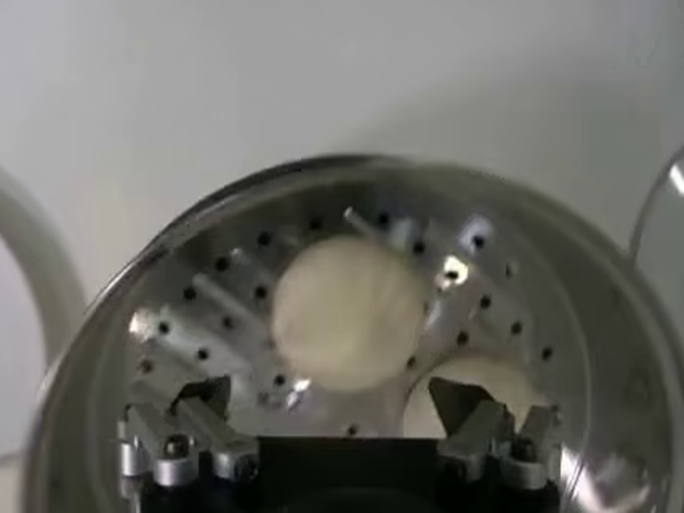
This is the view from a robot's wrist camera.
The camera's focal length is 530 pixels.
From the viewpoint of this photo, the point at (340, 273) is 250 millimeters away.
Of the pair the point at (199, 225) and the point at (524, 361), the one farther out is the point at (524, 361).
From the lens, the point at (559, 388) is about 310 millimeters away.
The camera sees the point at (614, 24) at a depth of 430 millimeters.
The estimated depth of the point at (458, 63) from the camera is 415 millimeters.
